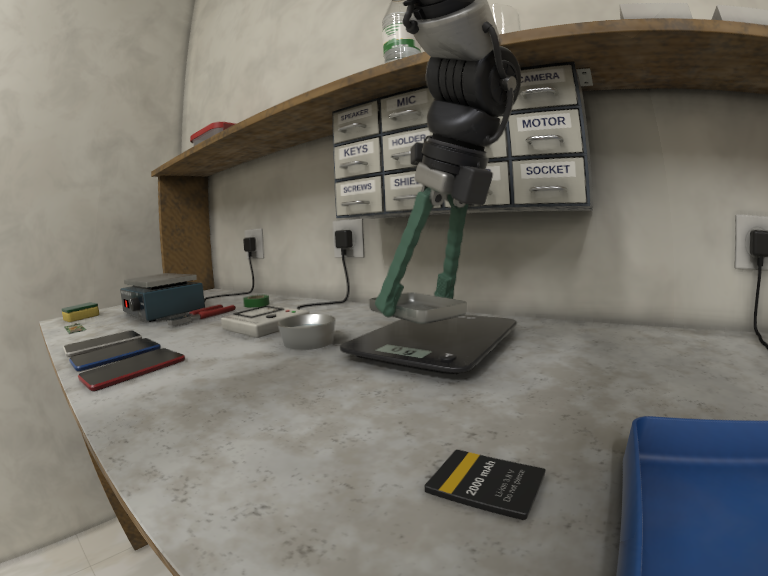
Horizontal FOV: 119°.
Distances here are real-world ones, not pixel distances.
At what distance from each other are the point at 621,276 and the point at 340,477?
1.700ft

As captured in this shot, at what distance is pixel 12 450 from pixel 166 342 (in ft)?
3.178

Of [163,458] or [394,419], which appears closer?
[163,458]

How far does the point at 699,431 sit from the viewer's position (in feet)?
0.534

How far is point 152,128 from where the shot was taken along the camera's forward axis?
1.092 metres

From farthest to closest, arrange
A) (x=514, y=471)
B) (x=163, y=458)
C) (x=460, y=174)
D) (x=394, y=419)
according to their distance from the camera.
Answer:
(x=460, y=174), (x=394, y=419), (x=163, y=458), (x=514, y=471)

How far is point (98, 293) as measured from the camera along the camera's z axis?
3.240ft

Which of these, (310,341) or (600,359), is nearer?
(600,359)

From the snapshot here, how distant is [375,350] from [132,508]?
0.302 meters

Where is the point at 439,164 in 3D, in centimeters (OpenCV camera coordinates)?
(5.4, -12.1, 34.4)

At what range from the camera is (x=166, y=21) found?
1.027m

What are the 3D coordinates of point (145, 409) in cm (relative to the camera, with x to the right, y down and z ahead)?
(-23.3, 11.9, 29.6)

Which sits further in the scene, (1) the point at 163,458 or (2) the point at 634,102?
(2) the point at 634,102

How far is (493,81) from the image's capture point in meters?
0.292

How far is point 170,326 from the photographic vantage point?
0.636 meters

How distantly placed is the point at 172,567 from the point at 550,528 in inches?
7.71

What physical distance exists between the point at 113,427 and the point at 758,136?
904mm

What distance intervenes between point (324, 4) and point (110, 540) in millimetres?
1822

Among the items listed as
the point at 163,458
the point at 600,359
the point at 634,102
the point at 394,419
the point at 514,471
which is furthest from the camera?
the point at 634,102

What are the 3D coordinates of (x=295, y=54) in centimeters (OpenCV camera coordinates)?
(-23.2, -61.2, 81.6)

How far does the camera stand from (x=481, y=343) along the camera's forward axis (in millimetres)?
422

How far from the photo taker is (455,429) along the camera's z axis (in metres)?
0.269

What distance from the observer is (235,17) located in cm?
94.7
